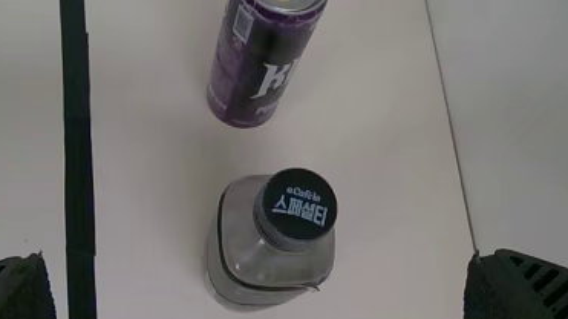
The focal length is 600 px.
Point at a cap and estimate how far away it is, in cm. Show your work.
Pixel: (296, 207)
Endpoints: (261, 232), (328, 184)
Size in the image = sqrt((328 - 261)^2 + (232 - 184)^2) = 82 px
Physical size: about 4.2 cm
Distance = focal length * physical size / size in the image = 600 * 4.2 / 82 = 30.7 cm
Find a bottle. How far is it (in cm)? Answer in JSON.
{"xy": [273, 235], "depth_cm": 29.5}
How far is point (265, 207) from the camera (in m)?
0.293
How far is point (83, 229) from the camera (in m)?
0.427
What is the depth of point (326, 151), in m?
0.495
